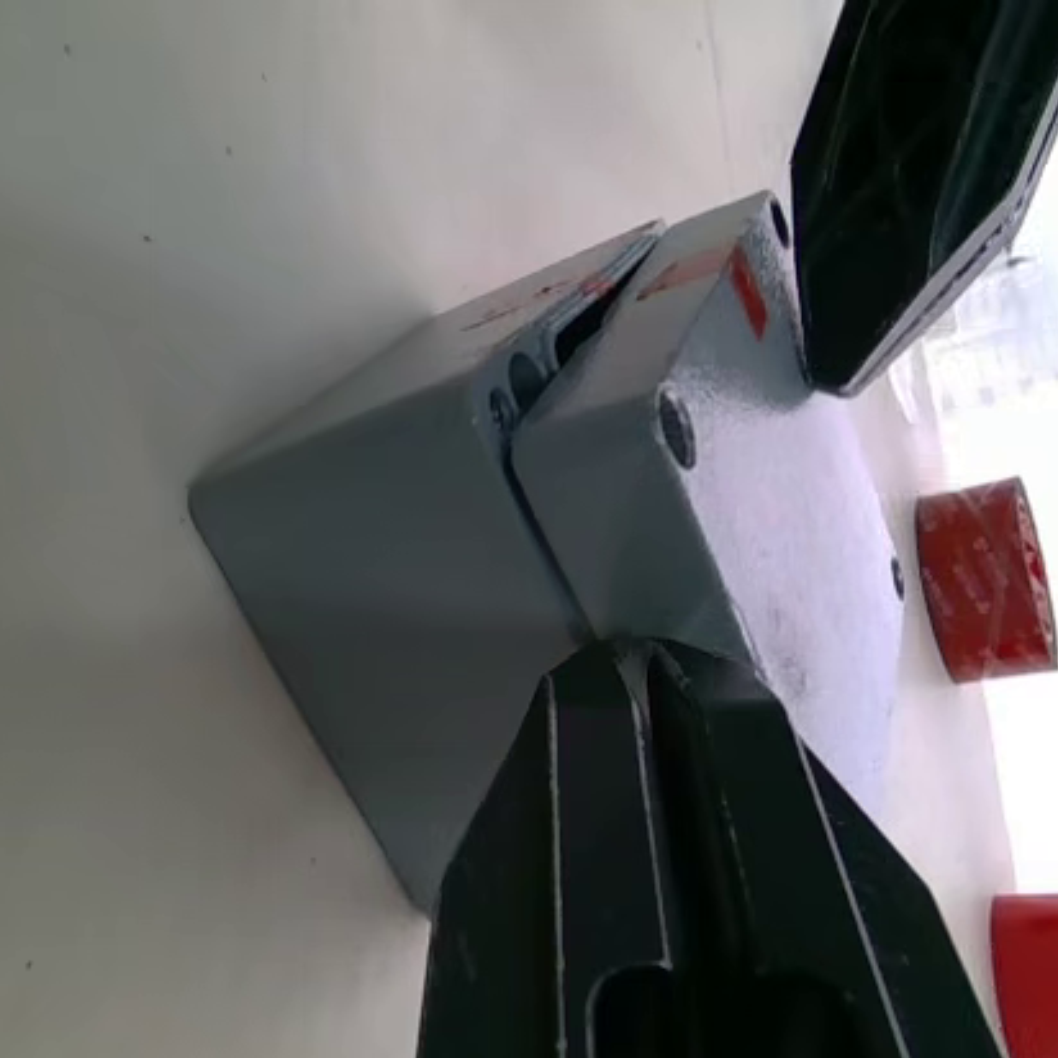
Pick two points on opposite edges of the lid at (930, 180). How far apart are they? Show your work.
Actual span ≈ 2.8 cm
Edges: (802, 128), (1021, 217)
Apparent span = √((1021 − 802)² + (217 − 128)²) = 236 px
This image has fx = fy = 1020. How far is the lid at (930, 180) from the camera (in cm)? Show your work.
Depth = focal length × actual span ÷ apparent span = 1020 × 2.8 ÷ 236 = 12.1 cm
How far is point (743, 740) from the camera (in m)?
0.08
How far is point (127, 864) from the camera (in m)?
0.10
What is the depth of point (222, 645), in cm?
11.8
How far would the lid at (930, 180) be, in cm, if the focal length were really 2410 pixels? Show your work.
Depth = focal length × actual span ÷ apparent span = 2410 × 2.8 ÷ 236 = 28.6 cm
